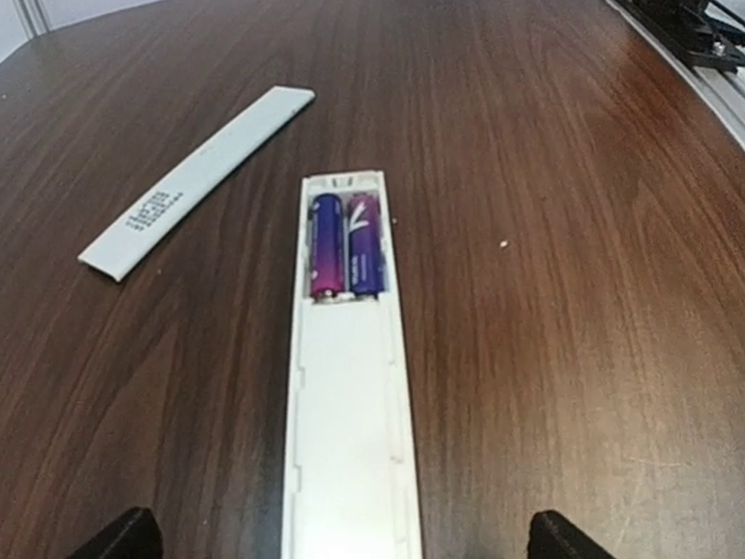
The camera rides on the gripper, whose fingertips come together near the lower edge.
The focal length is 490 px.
From the hand camera's perspective, the purple-blue battery at (x=365, y=261) is offset from the gripper centerline by 3.4 cm up.
The lateral offset of the purple-blue battery at (x=365, y=261) from the gripper fingertips is 0.6 cm to the right.
Measured along the approach axis, the fingertips are short of the purple-blue battery at (x=365, y=261) by 7.1 cm.
